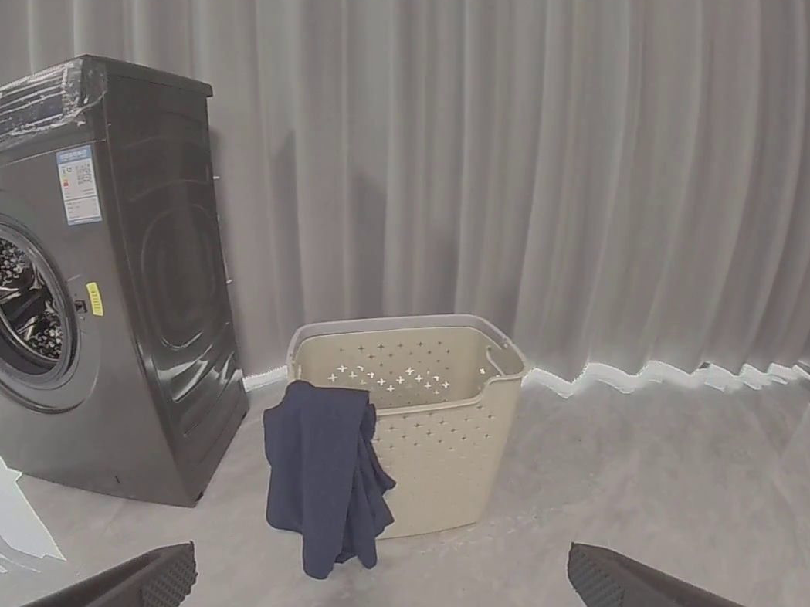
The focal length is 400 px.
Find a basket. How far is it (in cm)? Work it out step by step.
Location: (445, 378)
Endpoints: (404, 318), (418, 533)
Span in pixels = sqrt((418 - 404)^2 + (533 - 318)^2) = 215 px
True span: about 41.6 cm
Depth = focal length * true span / span in pixels = 400 * 41.6 / 215 = 77.4 cm
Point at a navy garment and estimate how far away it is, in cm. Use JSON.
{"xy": [327, 485], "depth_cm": 56.0}
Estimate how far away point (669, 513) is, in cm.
71.2
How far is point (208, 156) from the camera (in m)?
0.781
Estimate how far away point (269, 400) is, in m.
1.148
